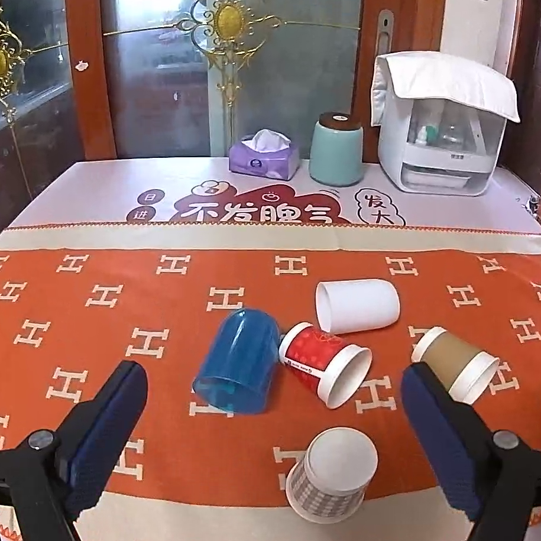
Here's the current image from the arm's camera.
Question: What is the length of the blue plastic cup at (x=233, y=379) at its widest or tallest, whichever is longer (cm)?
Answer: ~11.7 centimetres.

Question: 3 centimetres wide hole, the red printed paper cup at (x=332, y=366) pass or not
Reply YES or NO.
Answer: NO.

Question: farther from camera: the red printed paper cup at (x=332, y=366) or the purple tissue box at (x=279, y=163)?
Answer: The purple tissue box.

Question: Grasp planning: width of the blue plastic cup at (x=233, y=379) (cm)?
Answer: ~7.0 centimetres.

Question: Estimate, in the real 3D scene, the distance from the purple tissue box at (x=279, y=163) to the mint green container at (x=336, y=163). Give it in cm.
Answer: ~12.1 centimetres.

